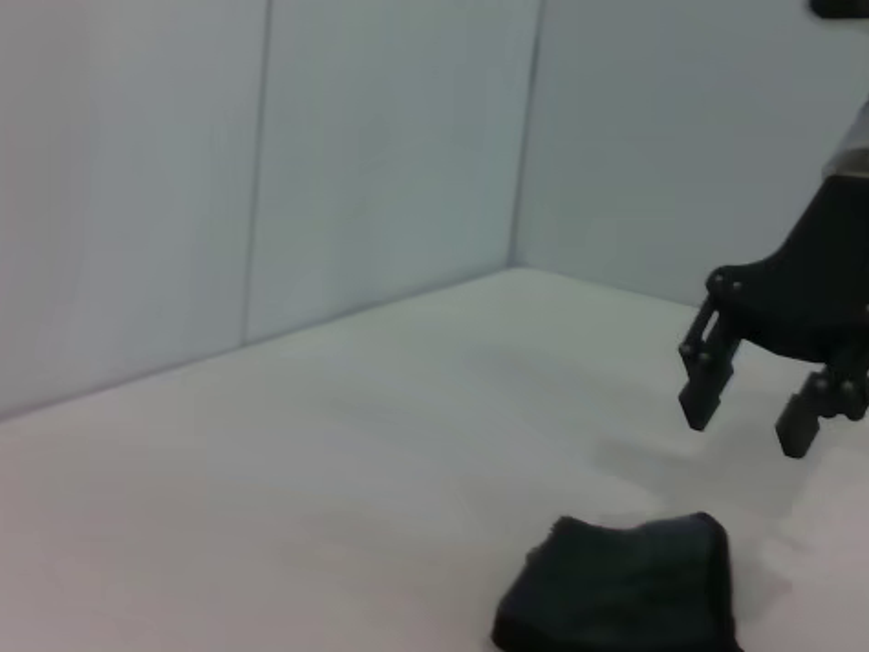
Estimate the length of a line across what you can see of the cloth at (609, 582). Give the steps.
Actual span ~ 9.6 cm
Opposite edges: (513, 582), (730, 582)
Span in the image = 730 - 513 = 217 px
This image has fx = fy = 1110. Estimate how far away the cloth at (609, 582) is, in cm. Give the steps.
Depth = focal length * actual span / span in the image = 1110 * 9.6 / 217 = 49.1 cm
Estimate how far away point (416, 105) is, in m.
0.88
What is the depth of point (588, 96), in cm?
104.2
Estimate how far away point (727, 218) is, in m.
0.99
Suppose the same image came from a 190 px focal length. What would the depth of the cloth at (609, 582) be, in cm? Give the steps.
Depth = focal length * actual span / span in the image = 190 * 9.6 / 217 = 8.4 cm
